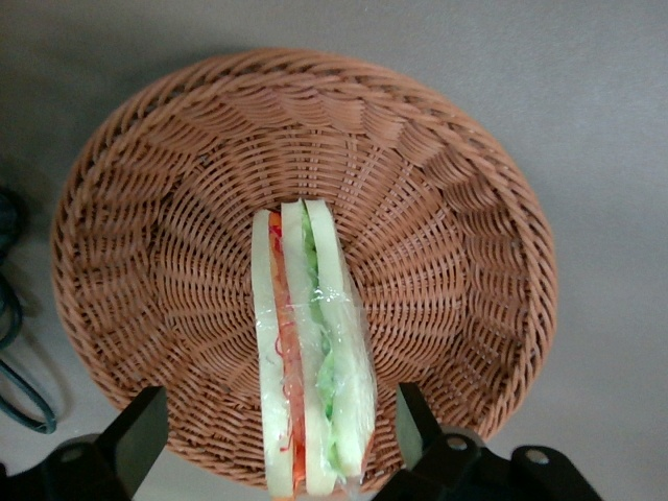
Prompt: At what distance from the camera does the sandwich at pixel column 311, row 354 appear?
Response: ~20 centimeters

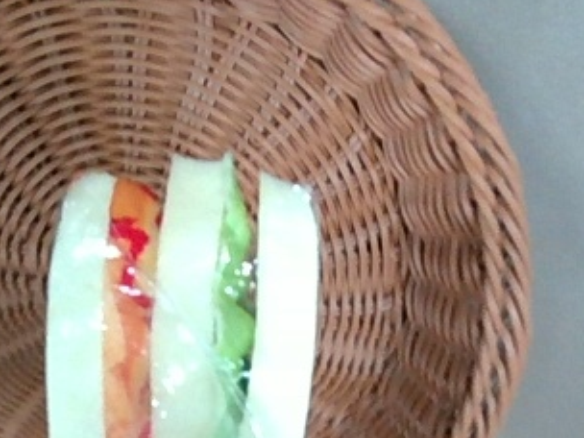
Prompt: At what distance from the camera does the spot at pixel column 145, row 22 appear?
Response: ~27 centimeters

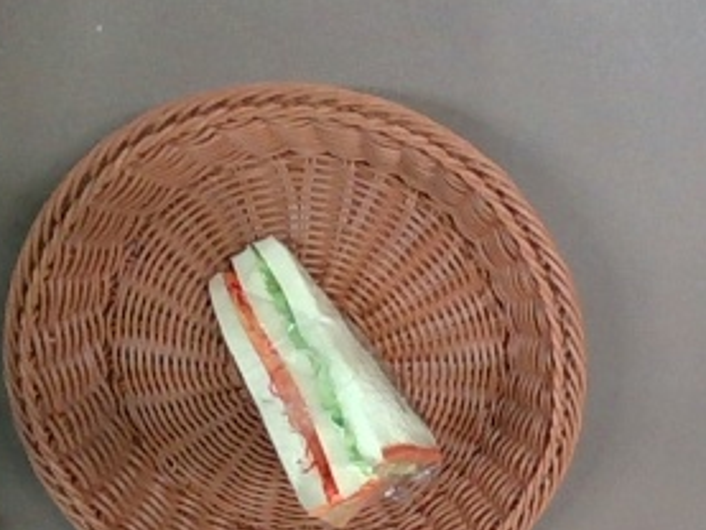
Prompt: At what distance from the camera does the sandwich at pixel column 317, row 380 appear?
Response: ~46 centimeters

